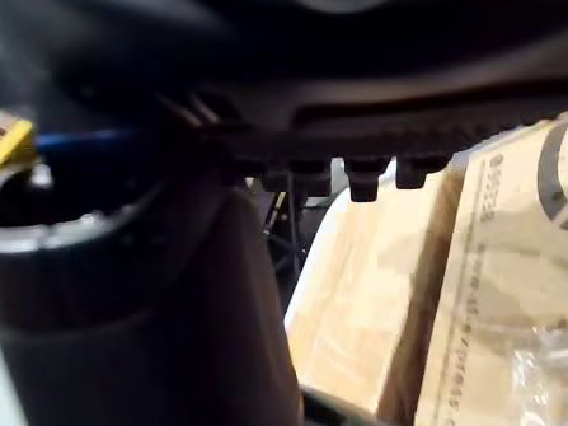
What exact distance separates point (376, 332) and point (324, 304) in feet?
0.219

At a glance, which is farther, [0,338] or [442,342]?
[442,342]

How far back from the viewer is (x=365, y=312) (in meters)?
0.236

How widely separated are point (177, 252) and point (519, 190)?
198 mm

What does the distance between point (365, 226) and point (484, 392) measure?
14.4 cm

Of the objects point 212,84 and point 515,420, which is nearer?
point 212,84

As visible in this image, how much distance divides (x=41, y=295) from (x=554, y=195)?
20.2 centimetres

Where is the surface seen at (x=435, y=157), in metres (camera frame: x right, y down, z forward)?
(0.041, -0.015, 0.102)

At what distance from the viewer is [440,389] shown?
0.173m

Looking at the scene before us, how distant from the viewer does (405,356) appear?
0.653 feet

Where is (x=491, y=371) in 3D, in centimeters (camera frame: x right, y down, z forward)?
(8.8, 6.8, 15.9)

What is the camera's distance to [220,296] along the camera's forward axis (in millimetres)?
54

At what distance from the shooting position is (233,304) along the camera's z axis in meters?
0.057

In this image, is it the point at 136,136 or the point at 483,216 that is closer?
the point at 136,136

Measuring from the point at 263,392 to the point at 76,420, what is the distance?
26mm

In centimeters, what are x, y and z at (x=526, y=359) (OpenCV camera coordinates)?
(9.8, 5.9, 14.9)

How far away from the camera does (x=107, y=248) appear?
0.045m

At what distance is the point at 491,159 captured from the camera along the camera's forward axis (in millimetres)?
220

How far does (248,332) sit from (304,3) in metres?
0.046

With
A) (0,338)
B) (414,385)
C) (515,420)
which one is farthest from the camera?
(414,385)

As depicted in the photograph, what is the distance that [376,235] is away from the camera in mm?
265

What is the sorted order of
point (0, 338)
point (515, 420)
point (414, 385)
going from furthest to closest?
point (414, 385)
point (515, 420)
point (0, 338)

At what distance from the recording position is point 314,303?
29.0cm
